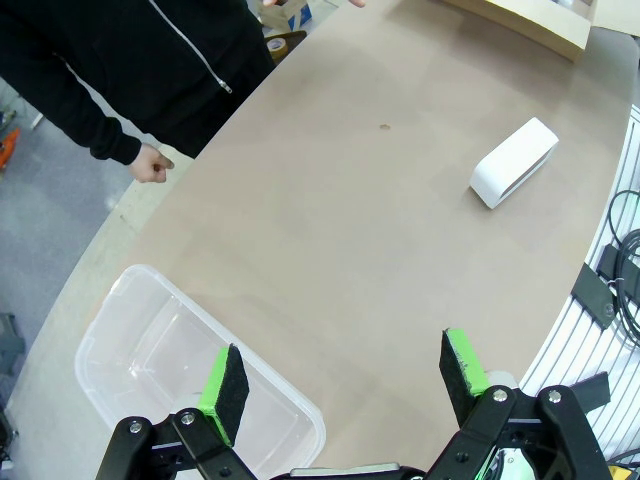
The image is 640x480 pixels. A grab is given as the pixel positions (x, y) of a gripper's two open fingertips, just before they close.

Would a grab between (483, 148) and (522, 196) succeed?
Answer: Yes

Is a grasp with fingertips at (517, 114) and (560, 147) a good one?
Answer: No

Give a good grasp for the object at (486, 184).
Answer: [[494, 142], [534, 182]]

